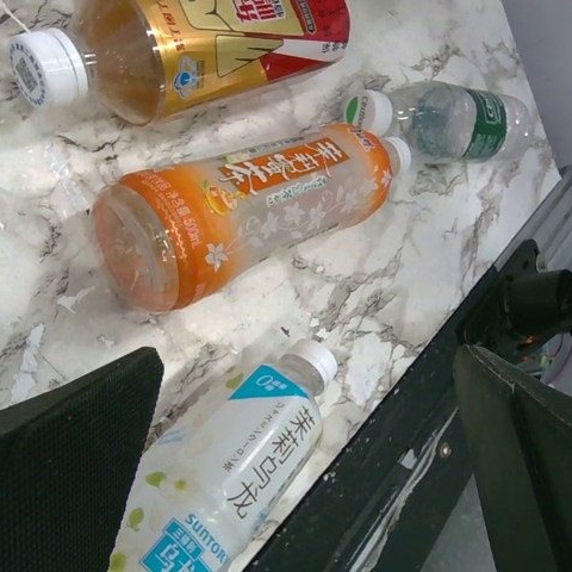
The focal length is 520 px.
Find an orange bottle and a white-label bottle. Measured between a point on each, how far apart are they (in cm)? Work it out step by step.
Orange bottle: at (194, 219), depth ≈ 21.9 cm
White-label bottle: at (223, 464), depth ≈ 22.3 cm
Offset across the image ≈ 10.6 cm
Depth offset = 22.3 - 21.9 = 0.4 cm
Straight-line distance = √(offset across the image² + depth offset²) = √(10.6² + 0.4²) = 10.6 cm
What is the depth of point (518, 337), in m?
0.508
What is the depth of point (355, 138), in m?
0.308
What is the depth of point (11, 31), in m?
0.236
